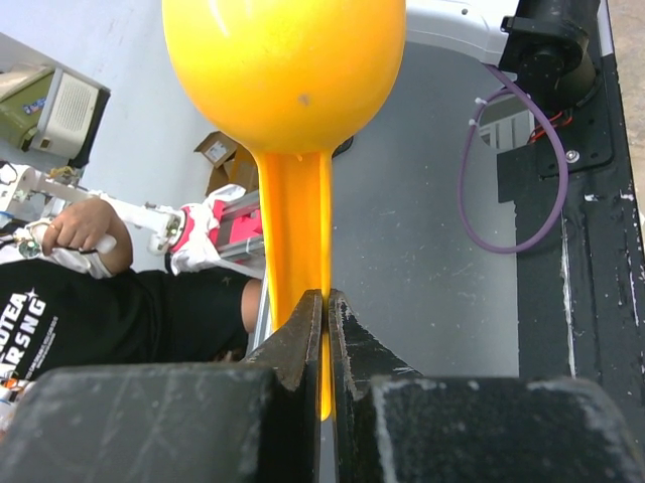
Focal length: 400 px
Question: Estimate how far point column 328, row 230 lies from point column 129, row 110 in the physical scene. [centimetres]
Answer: 233 centimeters

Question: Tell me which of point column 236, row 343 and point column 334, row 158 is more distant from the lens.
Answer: point column 236, row 343

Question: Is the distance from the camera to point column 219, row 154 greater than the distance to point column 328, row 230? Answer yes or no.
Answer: yes

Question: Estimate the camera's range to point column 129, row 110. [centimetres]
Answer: 206 centimeters

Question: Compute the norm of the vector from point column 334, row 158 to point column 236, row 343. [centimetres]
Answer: 55 centimeters

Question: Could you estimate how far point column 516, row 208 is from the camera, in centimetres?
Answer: 44 centimeters

